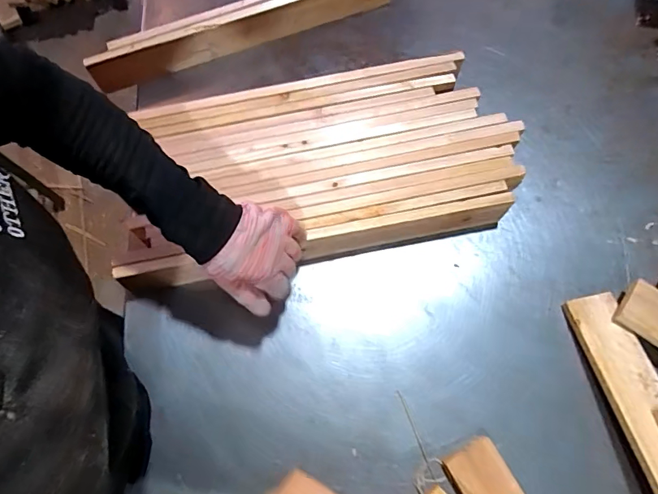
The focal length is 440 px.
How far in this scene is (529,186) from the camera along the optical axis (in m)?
0.623

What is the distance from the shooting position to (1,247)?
0.219 m

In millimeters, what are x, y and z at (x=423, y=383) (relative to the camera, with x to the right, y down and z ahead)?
(114, 166, 534)

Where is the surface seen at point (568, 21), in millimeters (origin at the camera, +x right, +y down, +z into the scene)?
(383, -360, 705)

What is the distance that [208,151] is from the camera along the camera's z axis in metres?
0.576

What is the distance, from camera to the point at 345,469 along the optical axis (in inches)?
19.97

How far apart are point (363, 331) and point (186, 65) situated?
1.586 ft

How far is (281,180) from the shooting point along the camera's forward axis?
559 mm

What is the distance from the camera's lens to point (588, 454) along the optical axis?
0.507m

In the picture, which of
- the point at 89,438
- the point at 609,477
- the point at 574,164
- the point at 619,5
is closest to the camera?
the point at 89,438

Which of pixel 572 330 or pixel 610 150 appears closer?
pixel 572 330

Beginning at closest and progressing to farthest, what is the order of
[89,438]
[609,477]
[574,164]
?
[89,438] < [609,477] < [574,164]

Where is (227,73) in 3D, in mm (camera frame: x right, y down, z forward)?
(-162, -275, 688)

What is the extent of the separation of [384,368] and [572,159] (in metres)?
0.403

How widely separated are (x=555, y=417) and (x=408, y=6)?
25.23 inches

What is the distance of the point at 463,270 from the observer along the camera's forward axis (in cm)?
58.7

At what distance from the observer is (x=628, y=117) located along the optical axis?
25.28 inches

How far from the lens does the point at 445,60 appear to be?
61.9cm

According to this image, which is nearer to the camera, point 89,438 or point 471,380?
point 89,438

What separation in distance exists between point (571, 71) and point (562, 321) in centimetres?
38.5

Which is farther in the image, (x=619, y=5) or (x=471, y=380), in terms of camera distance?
(x=619, y=5)

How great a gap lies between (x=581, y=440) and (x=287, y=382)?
13.71 inches

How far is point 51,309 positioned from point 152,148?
0.213 metres
